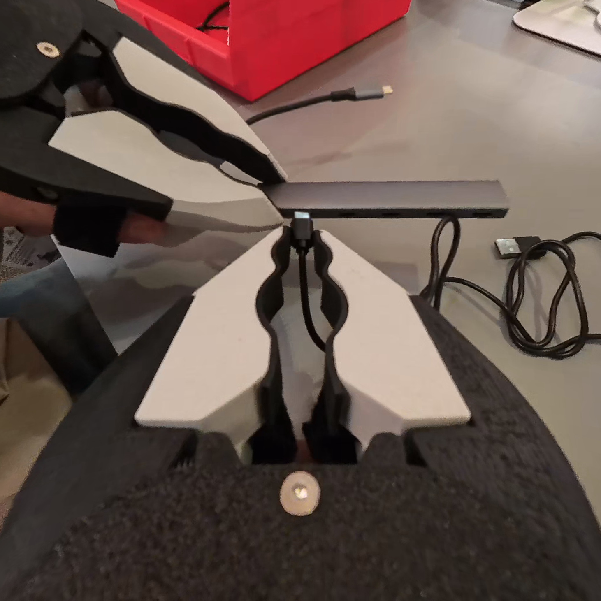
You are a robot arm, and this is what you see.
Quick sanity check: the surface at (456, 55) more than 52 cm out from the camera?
no
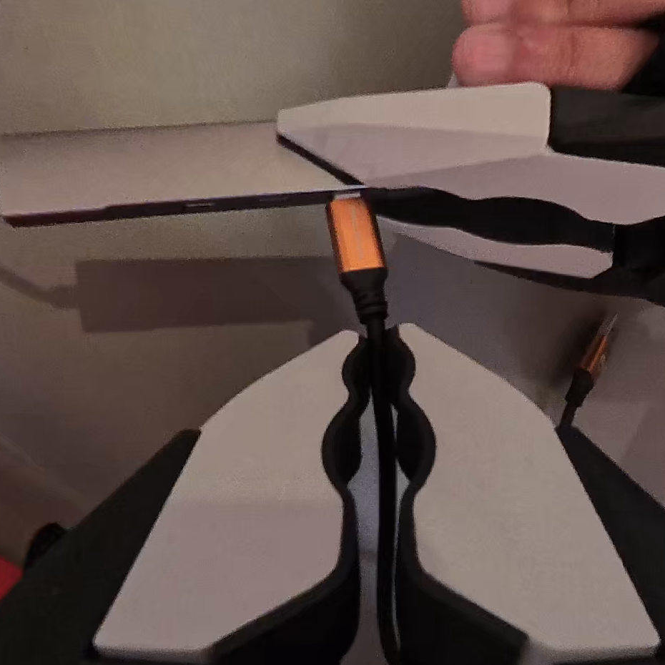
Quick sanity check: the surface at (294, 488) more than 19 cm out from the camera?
no
